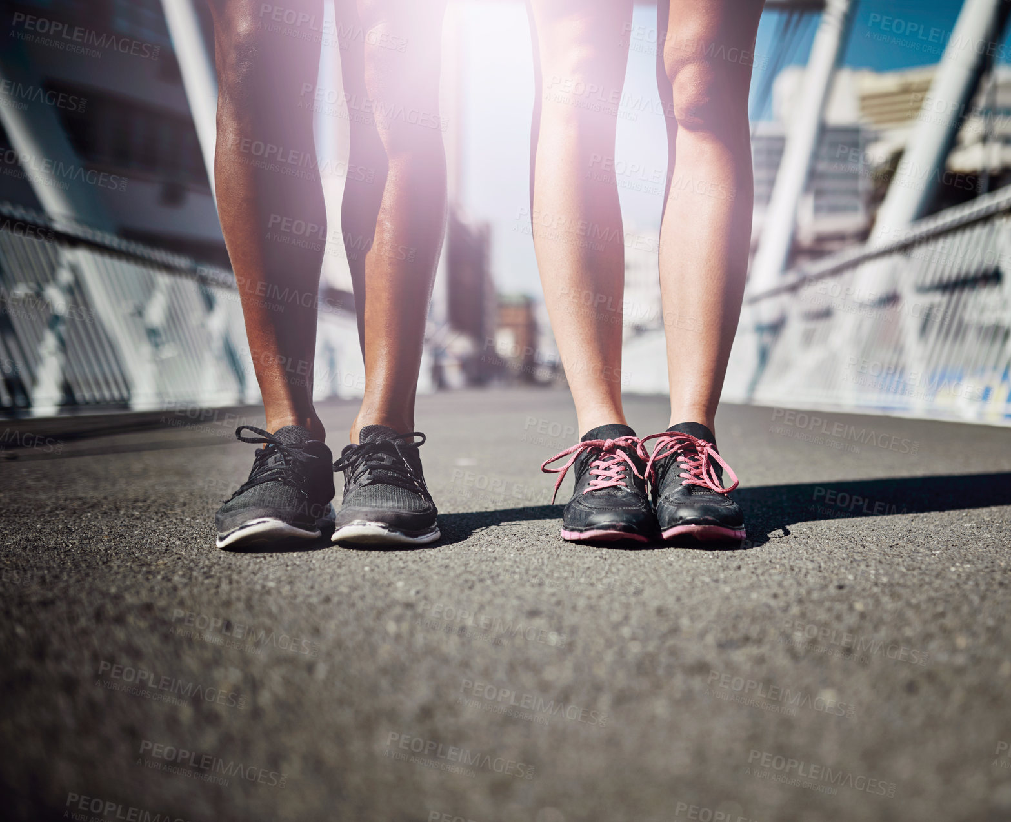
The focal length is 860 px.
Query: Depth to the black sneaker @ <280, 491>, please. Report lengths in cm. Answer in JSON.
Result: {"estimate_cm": 78.2}
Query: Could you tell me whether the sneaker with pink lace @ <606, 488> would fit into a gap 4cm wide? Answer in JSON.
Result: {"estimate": false}
